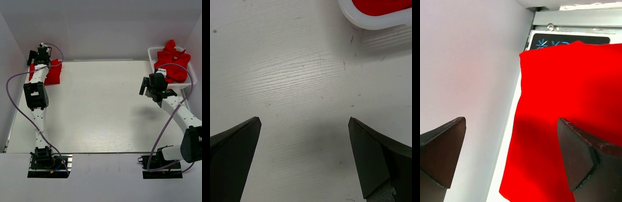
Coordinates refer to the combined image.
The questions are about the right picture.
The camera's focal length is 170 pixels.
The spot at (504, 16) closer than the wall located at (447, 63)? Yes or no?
No
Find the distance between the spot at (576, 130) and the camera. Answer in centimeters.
Somewhere near 10.8 centimeters.
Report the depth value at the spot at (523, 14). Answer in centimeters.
Its depth is about 27.3 centimeters.
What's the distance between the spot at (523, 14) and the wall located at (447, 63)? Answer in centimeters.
Just about 14.9 centimeters.
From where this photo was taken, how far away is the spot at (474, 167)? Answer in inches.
Approximately 11.8 inches.
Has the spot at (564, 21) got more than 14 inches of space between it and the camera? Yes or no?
No
